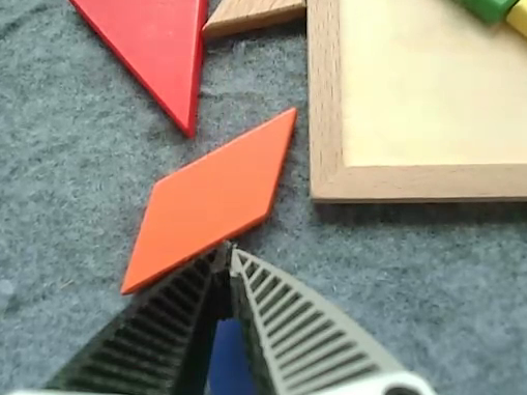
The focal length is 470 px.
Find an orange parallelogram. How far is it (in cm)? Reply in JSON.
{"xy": [210, 200], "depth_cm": 13.8}
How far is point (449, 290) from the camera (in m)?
0.134
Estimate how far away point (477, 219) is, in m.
0.138
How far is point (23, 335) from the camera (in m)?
0.143
